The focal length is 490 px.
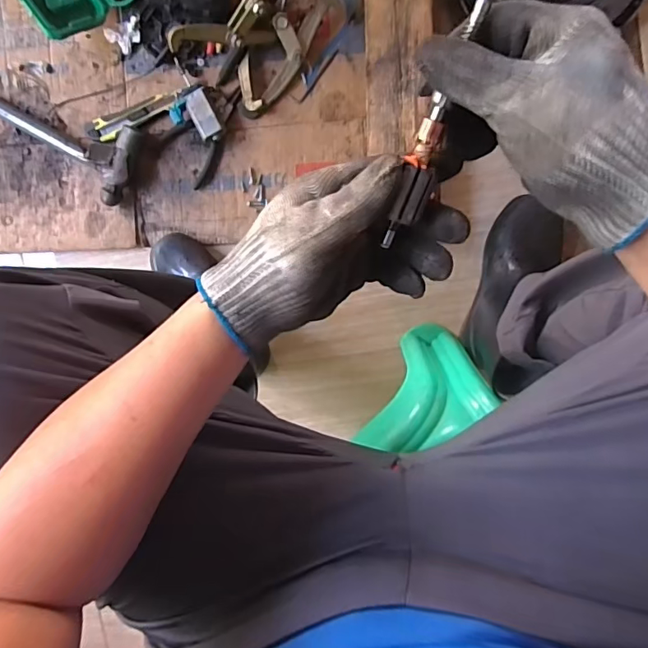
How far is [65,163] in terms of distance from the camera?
70.1 centimetres

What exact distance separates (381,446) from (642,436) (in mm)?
261

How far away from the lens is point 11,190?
716 mm

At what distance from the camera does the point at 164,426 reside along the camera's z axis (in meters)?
0.287

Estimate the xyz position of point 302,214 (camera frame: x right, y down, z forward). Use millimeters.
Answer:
(-13, -62, 266)

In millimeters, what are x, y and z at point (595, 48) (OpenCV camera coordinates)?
(122, -126, 221)

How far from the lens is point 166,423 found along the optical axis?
0.288 meters

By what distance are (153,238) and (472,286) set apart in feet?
1.579

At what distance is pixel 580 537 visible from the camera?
0.382 m

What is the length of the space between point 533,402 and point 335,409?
38.8 centimetres

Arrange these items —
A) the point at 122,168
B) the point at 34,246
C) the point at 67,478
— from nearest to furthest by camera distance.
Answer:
the point at 67,478, the point at 122,168, the point at 34,246

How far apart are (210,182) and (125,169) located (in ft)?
0.407

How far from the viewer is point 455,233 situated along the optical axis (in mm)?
295

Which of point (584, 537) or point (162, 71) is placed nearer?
point (584, 537)

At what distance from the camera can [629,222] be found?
240 millimetres

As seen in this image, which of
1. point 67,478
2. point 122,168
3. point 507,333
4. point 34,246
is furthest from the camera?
point 34,246

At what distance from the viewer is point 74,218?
0.721 metres

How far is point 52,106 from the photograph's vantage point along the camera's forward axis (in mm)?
683

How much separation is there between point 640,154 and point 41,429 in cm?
34.6

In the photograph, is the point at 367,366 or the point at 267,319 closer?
the point at 267,319

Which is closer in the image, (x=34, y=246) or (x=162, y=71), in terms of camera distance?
(x=162, y=71)

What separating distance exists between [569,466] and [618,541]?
0.054 meters

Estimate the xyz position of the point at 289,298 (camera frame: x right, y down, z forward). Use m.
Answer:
(-0.021, -0.016, 0.278)
